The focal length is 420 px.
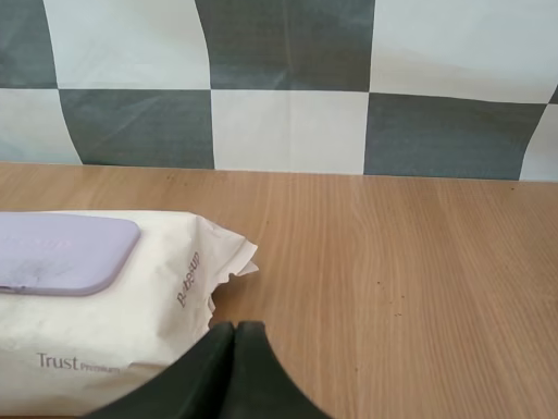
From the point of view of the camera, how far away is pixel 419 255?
12.98 inches

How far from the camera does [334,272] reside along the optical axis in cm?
31.4

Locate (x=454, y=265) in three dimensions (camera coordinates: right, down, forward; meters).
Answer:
(0.134, 0.043, 0.319)

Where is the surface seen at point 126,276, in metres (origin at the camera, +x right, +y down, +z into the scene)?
(-0.077, 0.034, 0.213)

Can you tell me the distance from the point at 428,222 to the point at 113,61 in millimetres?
337

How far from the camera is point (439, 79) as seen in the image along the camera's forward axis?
378 mm

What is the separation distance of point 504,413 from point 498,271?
0.122m

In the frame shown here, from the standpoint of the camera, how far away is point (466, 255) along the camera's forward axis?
32.8 centimetres

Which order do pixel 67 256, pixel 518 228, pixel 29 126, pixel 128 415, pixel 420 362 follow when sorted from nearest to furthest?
pixel 128 415 < pixel 67 256 < pixel 420 362 < pixel 518 228 < pixel 29 126

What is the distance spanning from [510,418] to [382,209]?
0.672ft

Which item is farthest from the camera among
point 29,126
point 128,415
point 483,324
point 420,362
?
point 29,126

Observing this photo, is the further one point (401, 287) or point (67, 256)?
point (401, 287)

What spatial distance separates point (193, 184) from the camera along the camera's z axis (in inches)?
16.94

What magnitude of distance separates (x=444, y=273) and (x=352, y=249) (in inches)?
2.80

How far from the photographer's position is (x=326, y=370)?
24.2 cm

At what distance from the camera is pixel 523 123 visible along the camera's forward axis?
0.387 metres

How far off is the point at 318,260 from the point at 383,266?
0.164 feet

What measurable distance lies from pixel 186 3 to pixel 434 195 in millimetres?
287

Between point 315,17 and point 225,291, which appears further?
point 315,17

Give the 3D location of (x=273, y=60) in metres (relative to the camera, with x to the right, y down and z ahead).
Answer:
(-0.005, -0.139, 0.398)

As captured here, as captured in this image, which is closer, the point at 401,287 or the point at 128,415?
the point at 128,415

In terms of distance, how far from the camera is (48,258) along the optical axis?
0.710 ft

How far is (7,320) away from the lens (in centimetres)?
19.3
